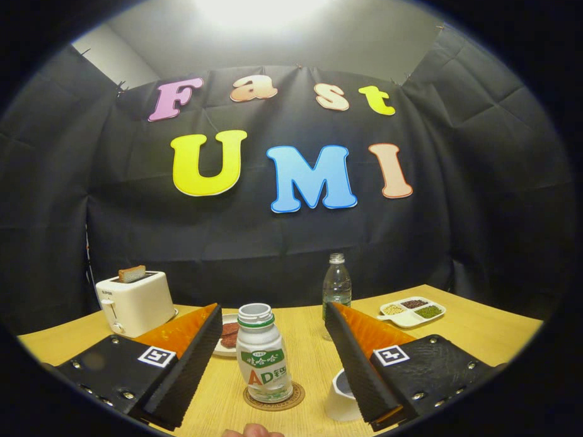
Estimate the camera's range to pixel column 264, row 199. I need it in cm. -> That's 74.0 cm.
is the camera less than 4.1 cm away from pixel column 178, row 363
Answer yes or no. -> no
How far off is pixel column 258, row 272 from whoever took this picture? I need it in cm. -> 69.7 cm, roughly.
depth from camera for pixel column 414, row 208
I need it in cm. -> It's 83.0 cm away.
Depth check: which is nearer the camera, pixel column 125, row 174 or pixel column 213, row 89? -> The nearer one is pixel column 125, row 174.
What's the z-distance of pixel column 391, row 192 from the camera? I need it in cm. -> Around 82.0 cm.
